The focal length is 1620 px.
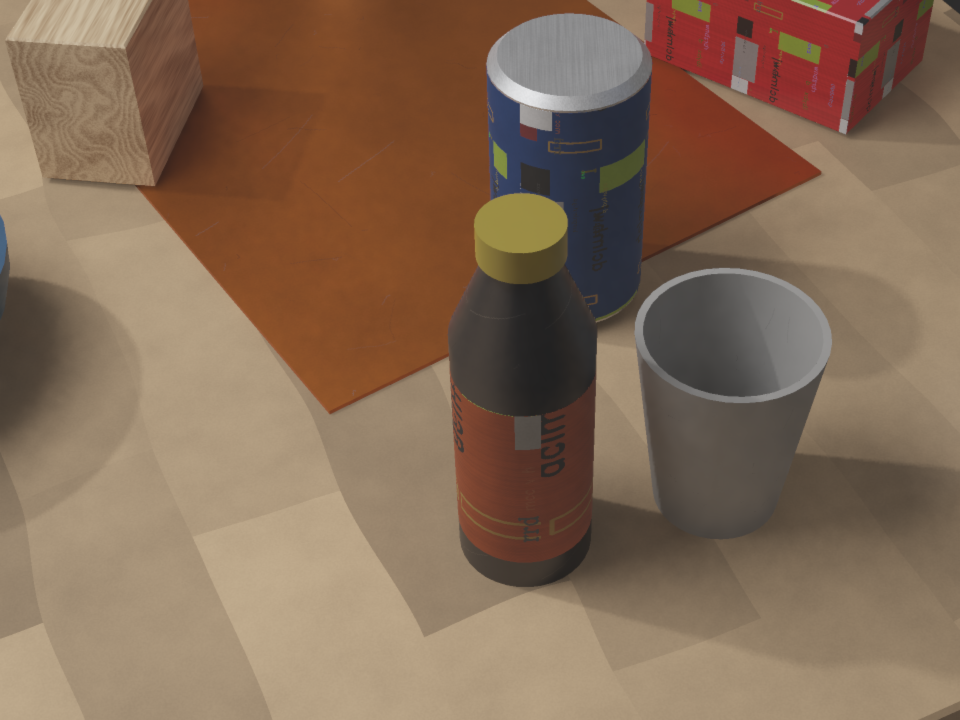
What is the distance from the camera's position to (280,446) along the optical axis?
26.15 inches

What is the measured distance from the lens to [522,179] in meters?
0.653

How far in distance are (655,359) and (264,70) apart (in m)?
0.341

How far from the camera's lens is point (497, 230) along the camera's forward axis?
515 millimetres

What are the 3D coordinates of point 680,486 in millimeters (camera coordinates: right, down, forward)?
(75, 47, 605)

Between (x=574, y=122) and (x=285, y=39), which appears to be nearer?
(x=574, y=122)

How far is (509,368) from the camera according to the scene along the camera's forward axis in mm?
531

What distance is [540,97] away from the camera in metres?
0.624

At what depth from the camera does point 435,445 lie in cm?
66.2

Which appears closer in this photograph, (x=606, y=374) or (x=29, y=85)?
(x=606, y=374)

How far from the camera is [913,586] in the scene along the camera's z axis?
60.4cm

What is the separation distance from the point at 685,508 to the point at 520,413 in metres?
0.104

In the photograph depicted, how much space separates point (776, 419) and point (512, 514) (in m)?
0.099

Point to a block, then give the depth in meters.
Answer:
[105, 85], 0.746 meters

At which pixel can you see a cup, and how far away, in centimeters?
(726, 353), 62.5 centimeters

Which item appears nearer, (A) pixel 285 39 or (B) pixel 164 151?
(B) pixel 164 151

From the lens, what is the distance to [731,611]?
0.599m

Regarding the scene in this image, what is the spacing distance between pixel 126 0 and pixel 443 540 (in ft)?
1.018

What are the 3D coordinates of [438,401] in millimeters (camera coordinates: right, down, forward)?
(-17, 17, 680)
